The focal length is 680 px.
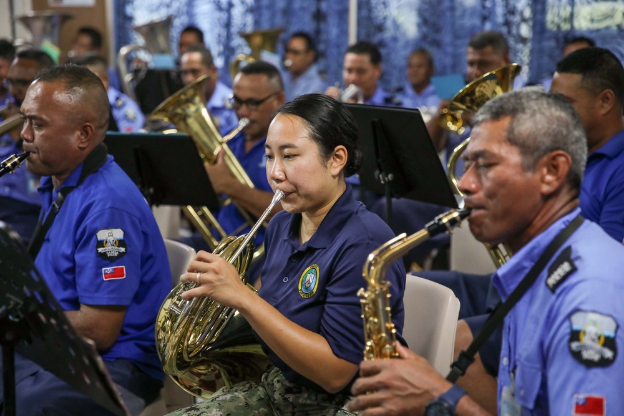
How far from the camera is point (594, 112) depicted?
2688 mm

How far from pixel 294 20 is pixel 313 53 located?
743 millimetres

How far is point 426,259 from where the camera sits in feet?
15.2

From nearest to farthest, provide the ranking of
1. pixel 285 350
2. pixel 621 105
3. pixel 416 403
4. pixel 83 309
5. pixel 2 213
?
pixel 416 403
pixel 285 350
pixel 83 309
pixel 621 105
pixel 2 213

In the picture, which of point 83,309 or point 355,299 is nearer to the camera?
point 355,299

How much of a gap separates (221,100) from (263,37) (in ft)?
3.08

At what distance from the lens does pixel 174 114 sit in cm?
398

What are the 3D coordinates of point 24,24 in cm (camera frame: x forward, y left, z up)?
(768, 322, 206)

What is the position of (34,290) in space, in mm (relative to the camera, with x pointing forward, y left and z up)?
(1522, 618, -183)

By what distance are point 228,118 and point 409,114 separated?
336 cm

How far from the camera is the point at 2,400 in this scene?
85.8 inches

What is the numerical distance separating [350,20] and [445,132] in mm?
3007

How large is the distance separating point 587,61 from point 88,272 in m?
2.04

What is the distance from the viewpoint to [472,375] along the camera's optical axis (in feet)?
7.05

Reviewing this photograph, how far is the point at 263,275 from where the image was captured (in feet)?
6.84

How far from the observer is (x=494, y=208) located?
1374 mm

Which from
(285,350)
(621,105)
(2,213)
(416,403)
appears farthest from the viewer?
(2,213)

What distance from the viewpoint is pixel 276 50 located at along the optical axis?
694 cm

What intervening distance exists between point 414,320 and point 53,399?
1103 mm

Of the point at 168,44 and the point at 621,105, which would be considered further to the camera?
the point at 168,44

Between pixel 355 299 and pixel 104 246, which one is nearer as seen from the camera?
pixel 355 299

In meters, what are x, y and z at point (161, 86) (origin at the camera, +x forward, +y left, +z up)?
(6.12, 1.34, 1.09)

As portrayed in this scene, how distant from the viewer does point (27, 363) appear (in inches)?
87.6
